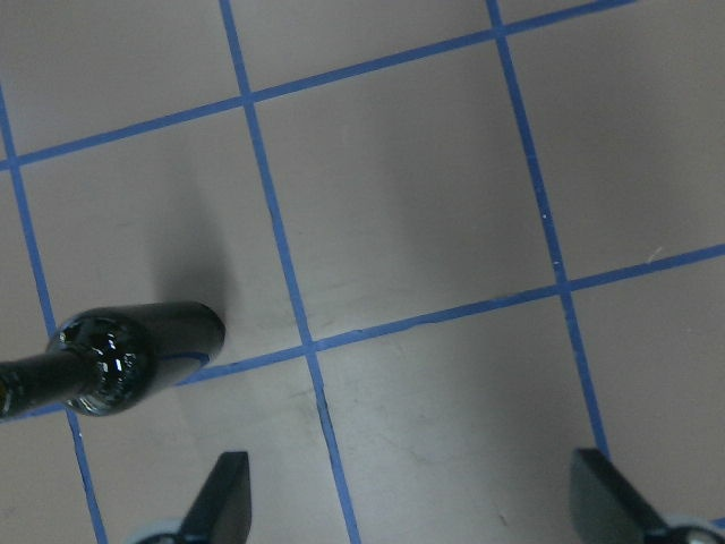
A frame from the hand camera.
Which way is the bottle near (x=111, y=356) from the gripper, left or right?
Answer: left
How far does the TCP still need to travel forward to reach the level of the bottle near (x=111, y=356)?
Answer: 170 millimeters
